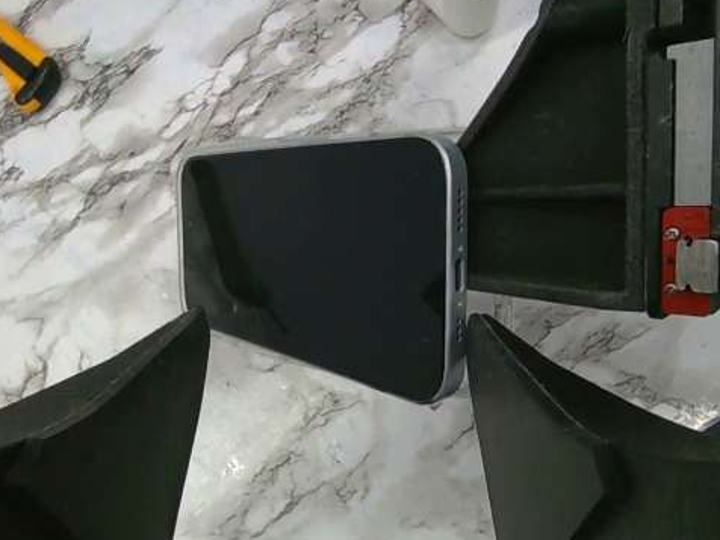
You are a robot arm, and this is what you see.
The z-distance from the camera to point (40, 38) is 16.3 in.
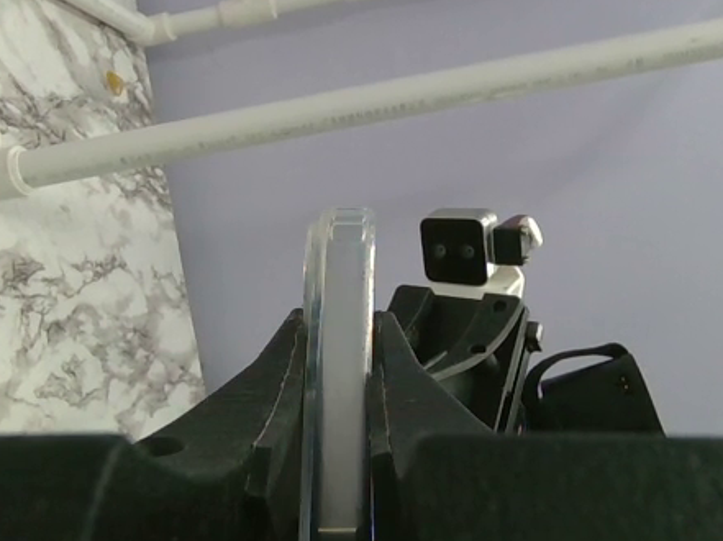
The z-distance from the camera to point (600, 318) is 31.1 in.
